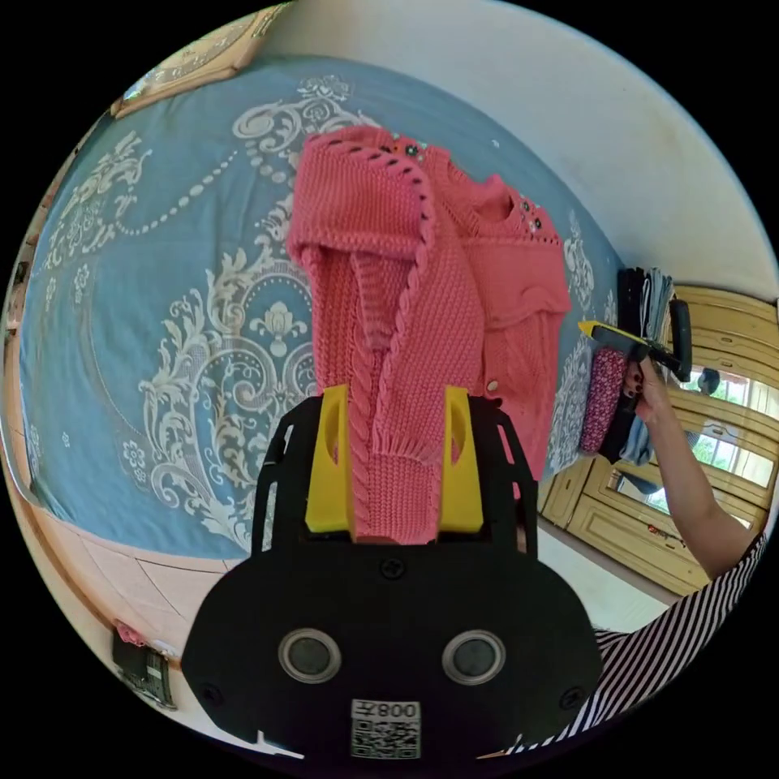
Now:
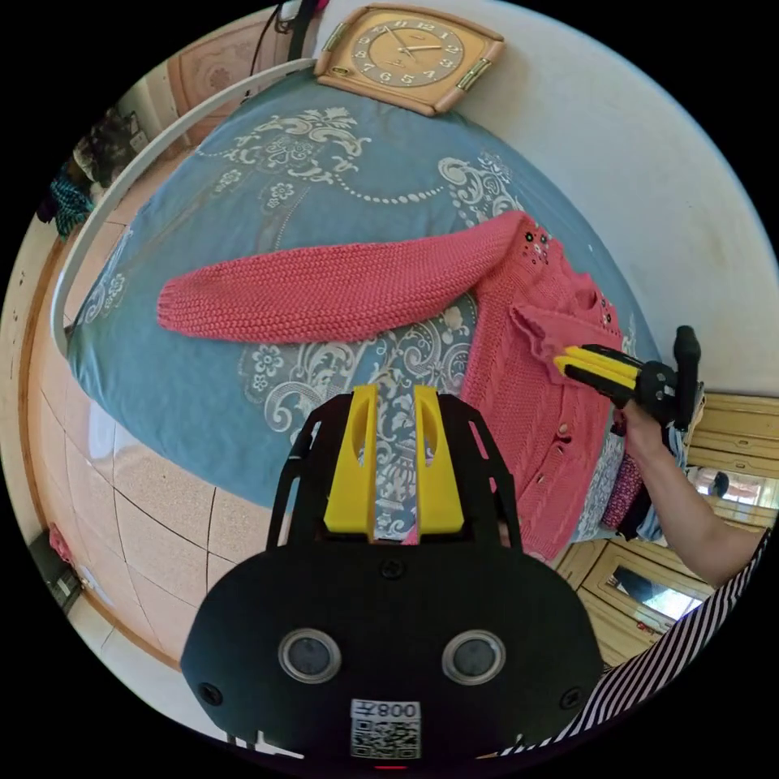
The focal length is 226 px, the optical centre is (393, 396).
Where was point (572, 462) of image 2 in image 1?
[518, 416]
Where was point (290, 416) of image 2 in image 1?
[174, 493]
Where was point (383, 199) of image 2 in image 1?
[161, 217]
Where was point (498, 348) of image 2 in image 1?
[353, 330]
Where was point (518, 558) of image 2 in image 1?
on the gripper
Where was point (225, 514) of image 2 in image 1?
hidden
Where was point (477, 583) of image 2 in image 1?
on the gripper
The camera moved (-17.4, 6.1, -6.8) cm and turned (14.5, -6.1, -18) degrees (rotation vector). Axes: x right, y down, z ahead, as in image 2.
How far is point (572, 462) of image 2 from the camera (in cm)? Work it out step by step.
Match in image 1: (518, 416)
Lens distortion: too large to triangulate
Estimated depth ≈ 42.1 cm
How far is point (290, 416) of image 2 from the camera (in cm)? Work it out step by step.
Match in image 1: (174, 493)
Lens distortion: too large to triangulate
Estimated depth ≈ 27.1 cm
